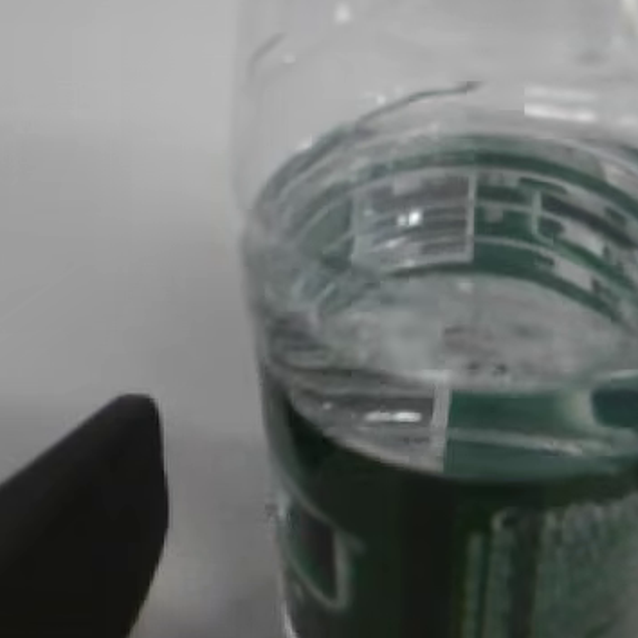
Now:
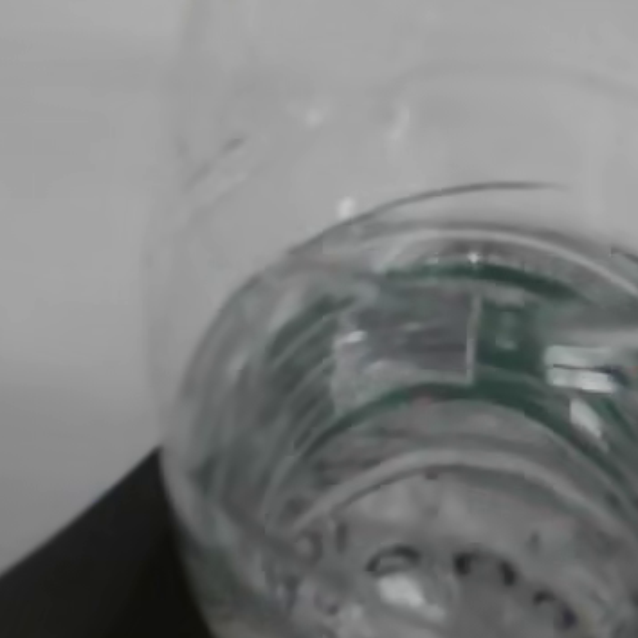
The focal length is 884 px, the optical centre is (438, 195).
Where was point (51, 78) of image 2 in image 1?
[30, 66]
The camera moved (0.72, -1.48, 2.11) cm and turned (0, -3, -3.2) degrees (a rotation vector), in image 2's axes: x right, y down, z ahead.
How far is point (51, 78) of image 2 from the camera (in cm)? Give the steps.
Match in image 1: (30, 66)
Lens distortion: small
Corrected for the turn = (30, 66) rotated by (0, 3, 3.2) degrees = (92, 48)
Shift in x = 92 - 51 = 41 px
Pixels from centre = 92 - 438 = -346 px
Depth = (focal length * move right - pixels from centre * move ahead) / shift = (884 * 0.72 - (-346) * 2.11) / 41 = (636.48 - (-730.06)) / 41 = 1366.54 / 41 = 33.3 cm
